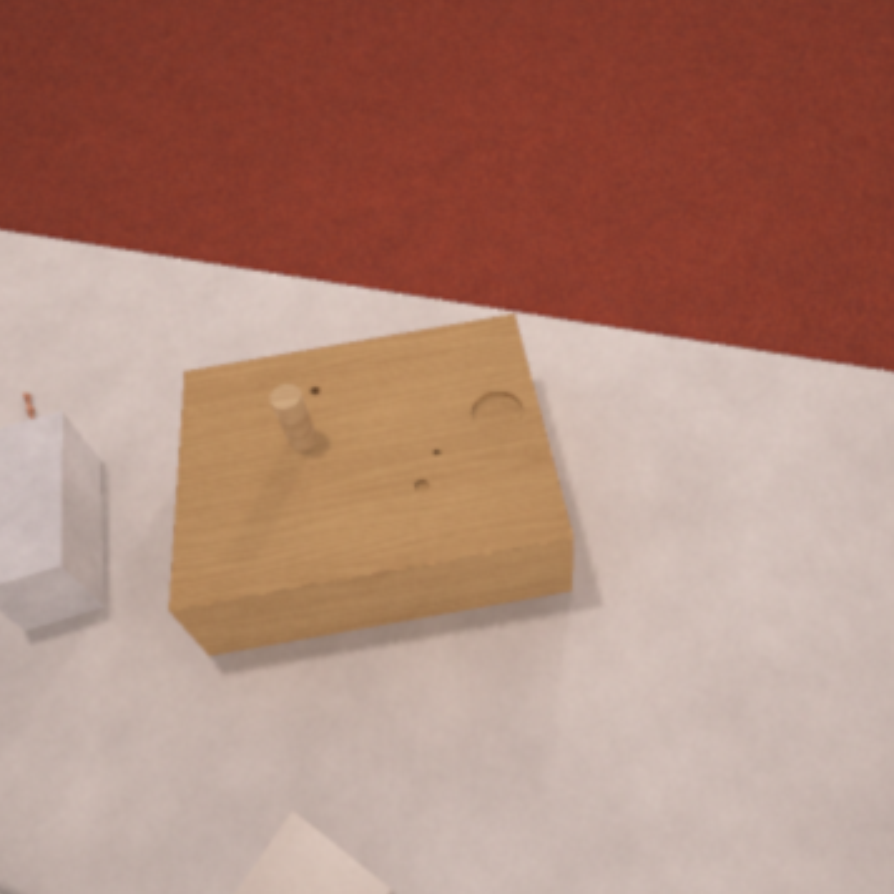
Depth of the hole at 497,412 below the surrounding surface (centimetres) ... 0.4
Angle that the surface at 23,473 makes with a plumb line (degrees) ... 90
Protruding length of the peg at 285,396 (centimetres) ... 4.0
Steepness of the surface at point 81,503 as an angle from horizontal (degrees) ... 90
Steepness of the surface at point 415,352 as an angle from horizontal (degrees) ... 0
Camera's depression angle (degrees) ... 56
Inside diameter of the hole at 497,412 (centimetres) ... 2.9
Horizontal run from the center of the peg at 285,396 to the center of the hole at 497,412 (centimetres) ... 10.9
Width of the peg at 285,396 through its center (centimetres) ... 1.6
